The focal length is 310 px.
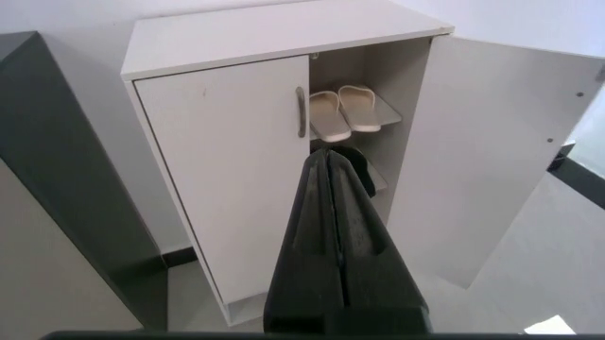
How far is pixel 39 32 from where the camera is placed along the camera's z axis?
575mm

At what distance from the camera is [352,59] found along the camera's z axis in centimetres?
80.8

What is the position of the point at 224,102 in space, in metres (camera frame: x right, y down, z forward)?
(-0.111, -0.102, 0.463)

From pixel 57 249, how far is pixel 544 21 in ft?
4.52

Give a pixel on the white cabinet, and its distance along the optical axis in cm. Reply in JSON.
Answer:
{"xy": [236, 38], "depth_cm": 49.3}

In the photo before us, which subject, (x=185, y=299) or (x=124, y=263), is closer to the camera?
(x=124, y=263)

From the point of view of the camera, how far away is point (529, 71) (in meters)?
0.47

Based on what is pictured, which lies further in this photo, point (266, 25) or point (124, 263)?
point (124, 263)

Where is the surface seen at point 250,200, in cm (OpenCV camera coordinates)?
(-9.7, 5.6, 61.3)

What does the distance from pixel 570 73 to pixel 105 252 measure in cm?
85.7

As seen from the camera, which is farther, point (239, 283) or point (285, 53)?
point (239, 283)

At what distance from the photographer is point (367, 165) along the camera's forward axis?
0.87 m

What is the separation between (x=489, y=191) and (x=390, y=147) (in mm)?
232

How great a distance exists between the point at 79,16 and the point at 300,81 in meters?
0.44

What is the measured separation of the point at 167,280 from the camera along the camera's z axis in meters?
1.04

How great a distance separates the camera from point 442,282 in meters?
1.03

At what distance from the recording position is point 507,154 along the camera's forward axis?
0.57 m

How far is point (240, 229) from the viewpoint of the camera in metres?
0.66
